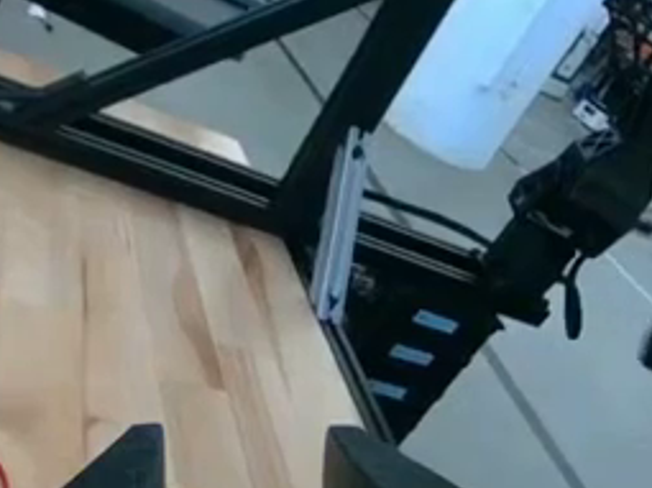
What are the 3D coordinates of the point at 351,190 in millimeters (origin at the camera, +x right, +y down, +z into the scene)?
(16, -40, 648)

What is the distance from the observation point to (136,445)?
0.308ft

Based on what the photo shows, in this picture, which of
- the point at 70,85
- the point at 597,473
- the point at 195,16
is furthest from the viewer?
the point at 597,473

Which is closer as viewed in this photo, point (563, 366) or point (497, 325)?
point (497, 325)

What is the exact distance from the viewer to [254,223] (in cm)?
67.2

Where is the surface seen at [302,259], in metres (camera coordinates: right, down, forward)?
(-0.021, 0.013, 0.667)

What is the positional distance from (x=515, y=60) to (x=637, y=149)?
12.202 ft

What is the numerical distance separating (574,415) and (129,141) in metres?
2.540

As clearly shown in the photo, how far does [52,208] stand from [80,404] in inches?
7.35

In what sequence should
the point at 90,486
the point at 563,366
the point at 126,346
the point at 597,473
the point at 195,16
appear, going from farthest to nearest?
the point at 563,366 → the point at 597,473 → the point at 195,16 → the point at 126,346 → the point at 90,486

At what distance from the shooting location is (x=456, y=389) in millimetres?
2610

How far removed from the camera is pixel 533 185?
0.784 meters

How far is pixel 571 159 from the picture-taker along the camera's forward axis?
2.508 feet

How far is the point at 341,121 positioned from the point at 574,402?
257.8 centimetres

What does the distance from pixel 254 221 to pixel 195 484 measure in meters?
0.313

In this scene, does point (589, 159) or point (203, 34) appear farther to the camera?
point (589, 159)

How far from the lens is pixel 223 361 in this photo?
491mm

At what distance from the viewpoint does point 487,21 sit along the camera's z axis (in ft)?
14.067

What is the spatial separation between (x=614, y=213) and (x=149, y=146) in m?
0.394

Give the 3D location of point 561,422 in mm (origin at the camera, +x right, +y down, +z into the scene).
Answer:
(741, 583, 2808)

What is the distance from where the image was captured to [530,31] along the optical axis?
13.939 ft

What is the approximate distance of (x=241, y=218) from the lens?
2.181ft

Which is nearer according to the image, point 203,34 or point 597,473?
point 203,34
